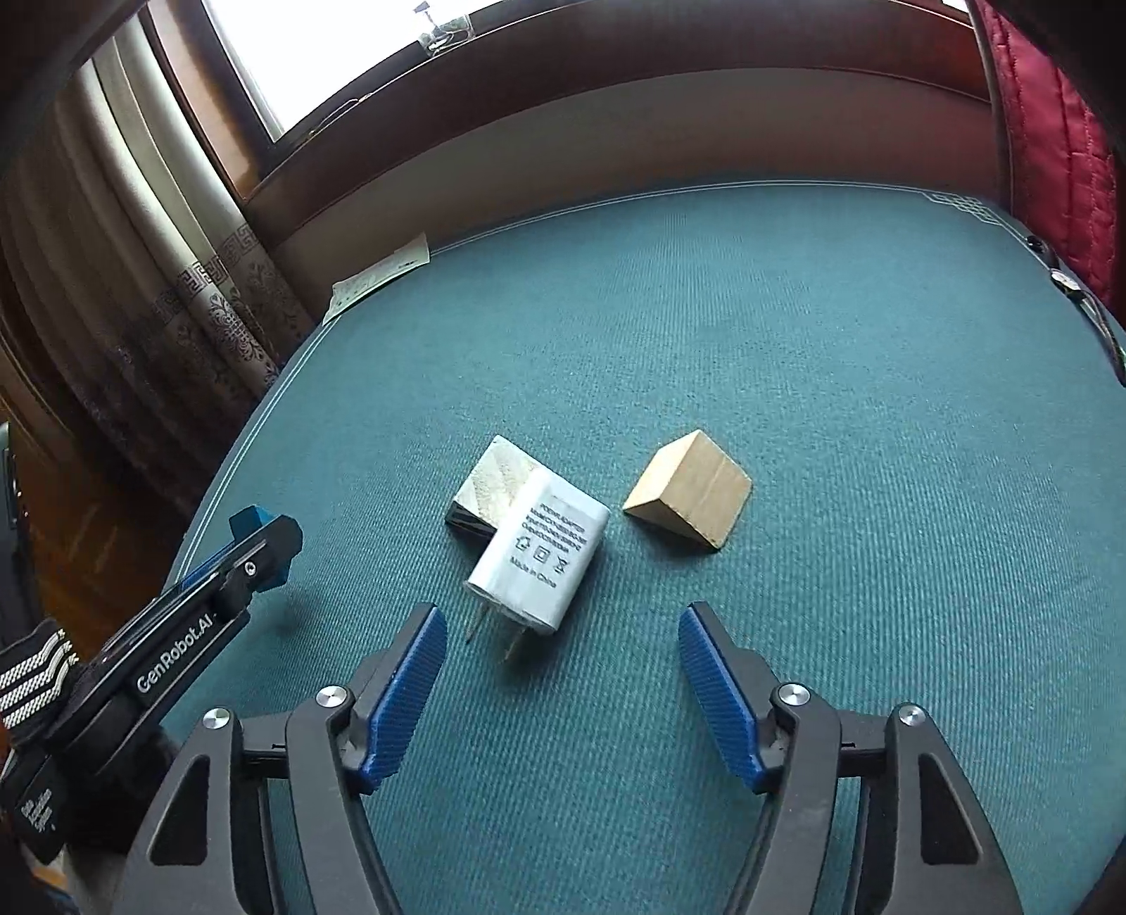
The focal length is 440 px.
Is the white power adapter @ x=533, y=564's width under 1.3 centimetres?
No
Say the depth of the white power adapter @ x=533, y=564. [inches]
The white power adapter @ x=533, y=564 sits about 5 inches away.
